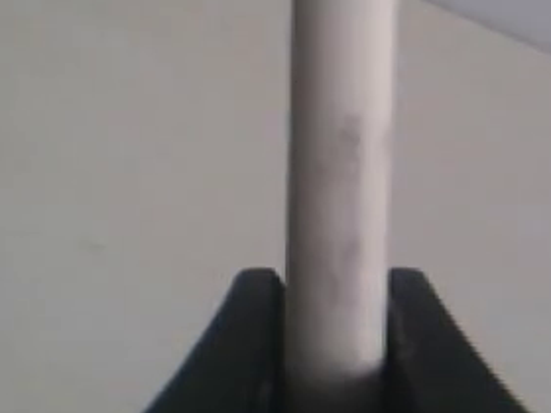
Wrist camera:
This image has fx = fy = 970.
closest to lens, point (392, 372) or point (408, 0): point (392, 372)
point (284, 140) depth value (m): 0.407
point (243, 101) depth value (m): 0.416
